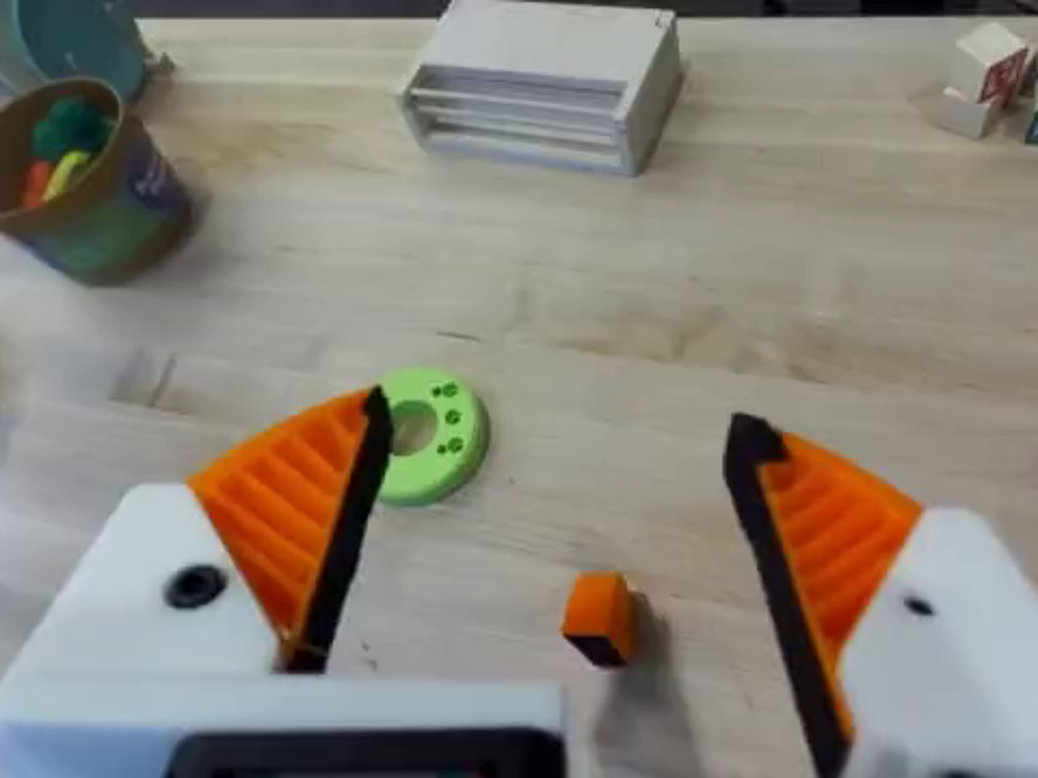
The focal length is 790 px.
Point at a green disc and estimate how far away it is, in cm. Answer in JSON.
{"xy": [437, 461], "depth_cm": 46.8}
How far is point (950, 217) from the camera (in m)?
0.493
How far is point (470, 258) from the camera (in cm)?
56.2
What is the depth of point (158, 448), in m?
0.541
